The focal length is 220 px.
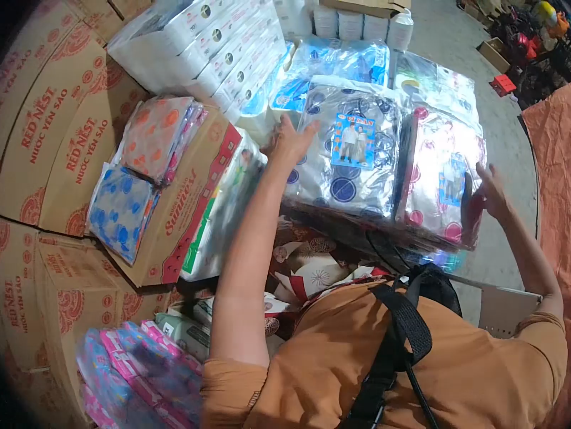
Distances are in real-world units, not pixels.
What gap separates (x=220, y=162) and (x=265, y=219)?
33.8 centimetres

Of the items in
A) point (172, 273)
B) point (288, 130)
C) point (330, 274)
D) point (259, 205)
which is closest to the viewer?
point (259, 205)

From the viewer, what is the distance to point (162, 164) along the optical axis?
0.433 m

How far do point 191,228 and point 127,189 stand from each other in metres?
0.219

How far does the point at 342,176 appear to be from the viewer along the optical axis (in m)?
0.381

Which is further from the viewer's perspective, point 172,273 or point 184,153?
point 172,273

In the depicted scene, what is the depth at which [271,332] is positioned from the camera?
475 millimetres

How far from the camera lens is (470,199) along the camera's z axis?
33.1 cm

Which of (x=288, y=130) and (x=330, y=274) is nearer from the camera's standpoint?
(x=288, y=130)

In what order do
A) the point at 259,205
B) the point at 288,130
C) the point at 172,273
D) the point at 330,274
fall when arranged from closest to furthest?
the point at 259,205 → the point at 288,130 → the point at 330,274 → the point at 172,273

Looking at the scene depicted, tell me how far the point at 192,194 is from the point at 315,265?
344 mm

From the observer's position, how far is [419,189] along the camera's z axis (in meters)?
0.342

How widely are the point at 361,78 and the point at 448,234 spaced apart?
61.1 centimetres

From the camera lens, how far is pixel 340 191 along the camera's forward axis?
37.6 cm

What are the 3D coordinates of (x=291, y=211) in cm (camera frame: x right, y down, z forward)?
(1.7, -0.9, 63.2)

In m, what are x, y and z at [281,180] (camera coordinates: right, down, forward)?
(-0.006, -0.051, 0.328)

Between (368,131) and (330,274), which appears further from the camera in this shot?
(330,274)

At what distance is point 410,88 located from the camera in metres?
0.585

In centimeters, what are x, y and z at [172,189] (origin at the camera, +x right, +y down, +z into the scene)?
(-26.0, -5.5, 45.5)

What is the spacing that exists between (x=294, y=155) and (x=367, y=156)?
149mm

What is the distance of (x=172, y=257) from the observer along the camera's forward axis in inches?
20.63

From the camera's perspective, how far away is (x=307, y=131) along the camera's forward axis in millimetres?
361

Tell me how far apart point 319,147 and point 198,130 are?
0.955ft
